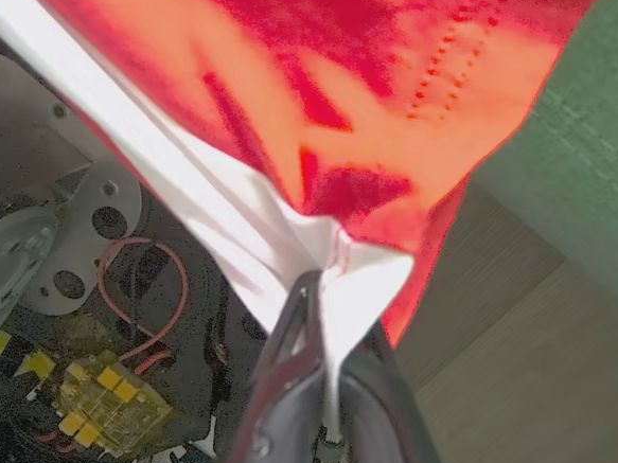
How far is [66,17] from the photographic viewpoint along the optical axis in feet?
0.486

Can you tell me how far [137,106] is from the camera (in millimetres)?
151

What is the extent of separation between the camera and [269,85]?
142 mm

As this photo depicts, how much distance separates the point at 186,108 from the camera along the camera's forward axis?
147 millimetres

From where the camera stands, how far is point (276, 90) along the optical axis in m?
0.141

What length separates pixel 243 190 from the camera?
14.2 cm

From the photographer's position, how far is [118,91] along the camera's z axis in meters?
0.151

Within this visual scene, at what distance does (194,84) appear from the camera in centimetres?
14.6
